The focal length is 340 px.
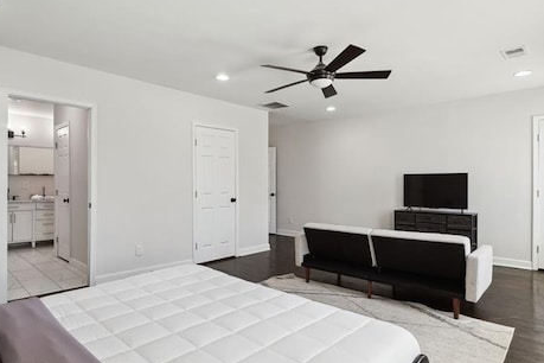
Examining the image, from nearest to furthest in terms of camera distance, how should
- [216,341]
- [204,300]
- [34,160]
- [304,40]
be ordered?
[216,341], [204,300], [304,40], [34,160]

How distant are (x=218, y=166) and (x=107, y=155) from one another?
1727 mm

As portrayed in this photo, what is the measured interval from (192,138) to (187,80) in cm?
91

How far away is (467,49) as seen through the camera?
3.40 meters

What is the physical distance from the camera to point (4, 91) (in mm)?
3298

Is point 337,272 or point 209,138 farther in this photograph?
point 209,138

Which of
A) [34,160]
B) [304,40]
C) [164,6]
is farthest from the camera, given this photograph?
[34,160]

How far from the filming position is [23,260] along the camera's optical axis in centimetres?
533

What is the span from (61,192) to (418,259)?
539 cm

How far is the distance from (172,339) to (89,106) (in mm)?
3364

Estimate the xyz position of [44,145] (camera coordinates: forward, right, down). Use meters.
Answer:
(7.36, -5.01, -0.79)

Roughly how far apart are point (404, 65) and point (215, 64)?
214 cm

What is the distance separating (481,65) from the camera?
3871mm

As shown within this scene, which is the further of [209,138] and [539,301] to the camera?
[209,138]

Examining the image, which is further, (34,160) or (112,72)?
(34,160)

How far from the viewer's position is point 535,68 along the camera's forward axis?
13.0 feet

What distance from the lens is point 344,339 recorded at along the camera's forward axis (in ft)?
4.91

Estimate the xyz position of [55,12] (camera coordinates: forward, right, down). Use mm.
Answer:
(2663, -1706, -1324)

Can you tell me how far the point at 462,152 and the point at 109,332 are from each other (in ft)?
18.2

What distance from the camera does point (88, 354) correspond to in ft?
4.19

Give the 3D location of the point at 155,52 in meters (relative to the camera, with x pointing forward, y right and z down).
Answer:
(3.47, -1.19, -1.31)

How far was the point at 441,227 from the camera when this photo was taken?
5.17 meters

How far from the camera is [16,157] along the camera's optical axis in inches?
274
